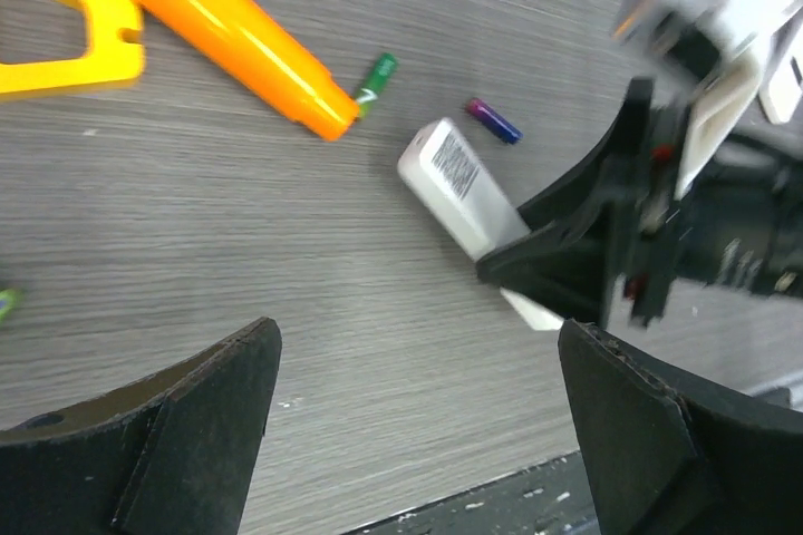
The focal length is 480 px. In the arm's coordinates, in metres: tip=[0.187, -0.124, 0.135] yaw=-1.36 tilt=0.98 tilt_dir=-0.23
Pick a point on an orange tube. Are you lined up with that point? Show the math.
Orange tube: at (229, 28)
Spot straight below the gripper: (300, 298)
Error right in the image: about -0.041 m
Error up in the image: about 0.120 m
Image right, in the arm's axes = (cos(yaw), sin(yaw)) = (cos(-1.36), sin(-1.36)) = (0.209, -0.978)
Image up, in the arm's axes = (-sin(yaw), cos(yaw)) = (0.978, 0.209)
Move = error right * image right + error up * image up = -0.041 * (0.209, -0.978) + 0.120 * (0.978, 0.209) = (0.109, 0.065) m
New position = tip + move = (0.187, -0.124) + (0.109, 0.065) = (0.296, -0.059) m
Distance to move = sqrt(0.109^2 + 0.065^2) = 0.127 m
Lined up (within 0.02 m)? 0.127 >= 0.02, so no
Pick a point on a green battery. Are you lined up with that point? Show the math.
Green battery: at (386, 66)
Spot straight below the gripper: (300, 298)
Error right in the image: about 0.045 m
Error up in the image: about 0.129 m
Image right, in the arm's axes = (cos(yaw), sin(yaw)) = (cos(-1.36), sin(-1.36)) = (0.209, -0.978)
Image up, in the arm's axes = (-sin(yaw), cos(yaw)) = (0.978, 0.209)
Move = error right * image right + error up * image up = 0.045 * (0.209, -0.978) + 0.129 * (0.978, 0.209) = (0.136, -0.017) m
New position = tip + move = (0.187, -0.124) + (0.136, -0.017) = (0.323, -0.141) m
Distance to move = sqrt(0.136^2 + (-0.017)^2) = 0.137 m
Lined up (within 0.02 m)? 0.137 >= 0.02, so no
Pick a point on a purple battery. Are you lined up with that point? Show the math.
Purple battery: at (484, 114)
Spot straight below the gripper: (300, 298)
Error right in the image: about 0.115 m
Error up in the image: about 0.114 m
Image right, in the arm's axes = (cos(yaw), sin(yaw)) = (cos(-1.36), sin(-1.36)) = (0.209, -0.978)
Image up, in the arm's axes = (-sin(yaw), cos(yaw)) = (0.978, 0.209)
Move = error right * image right + error up * image up = 0.115 * (0.209, -0.978) + 0.114 * (0.978, 0.209) = (0.136, -0.089) m
New position = tip + move = (0.187, -0.124) + (0.136, -0.089) = (0.323, -0.213) m
Distance to move = sqrt(0.136^2 + (-0.089)^2) = 0.163 m
Lined up (within 0.02 m)? 0.163 >= 0.02, so no
